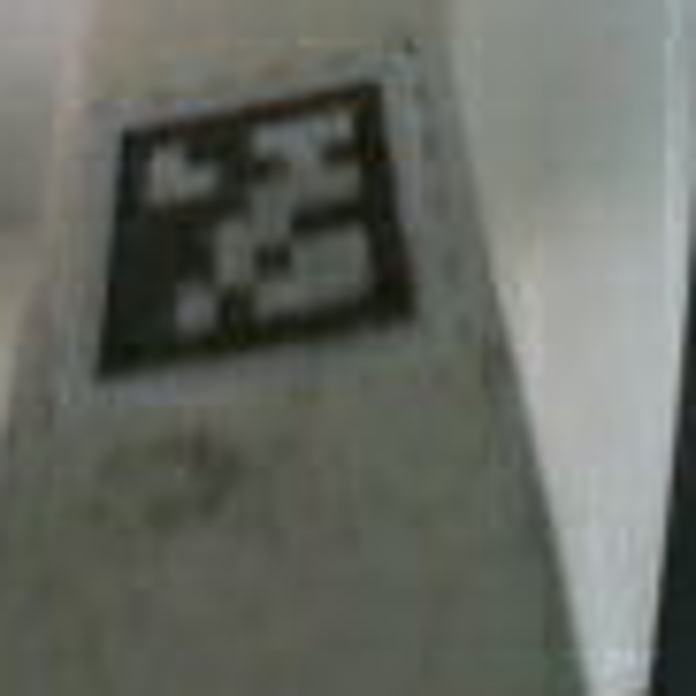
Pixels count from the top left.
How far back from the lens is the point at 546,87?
129 mm
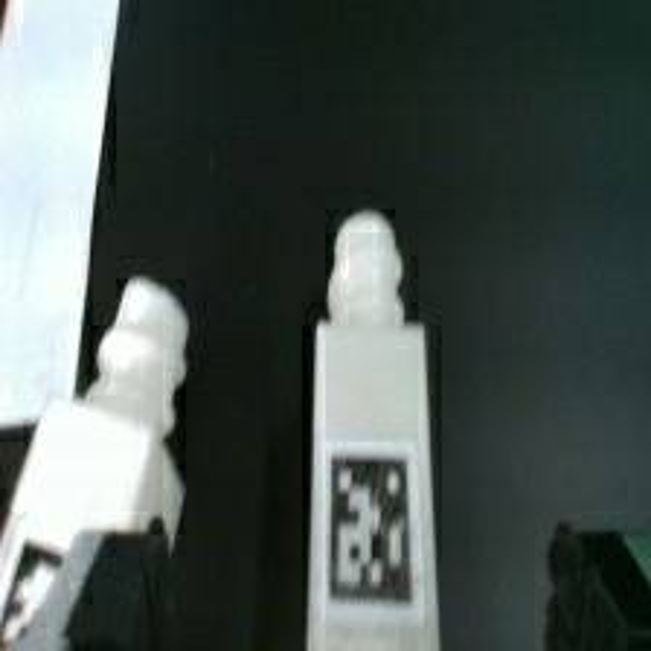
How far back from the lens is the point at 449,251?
171 mm
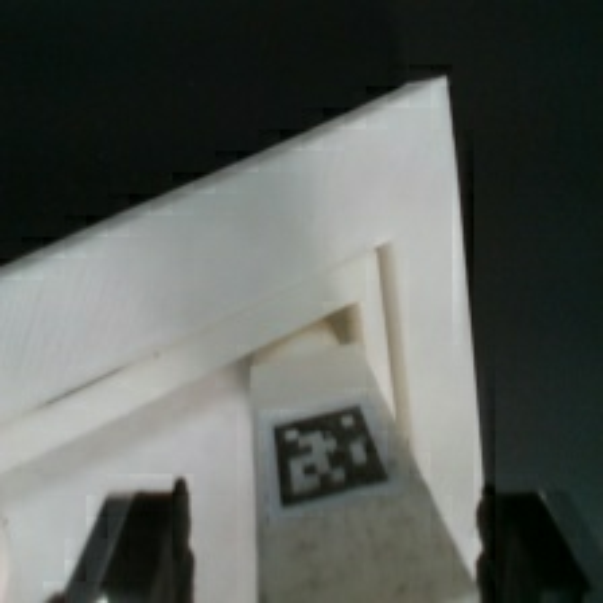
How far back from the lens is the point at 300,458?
84 mm
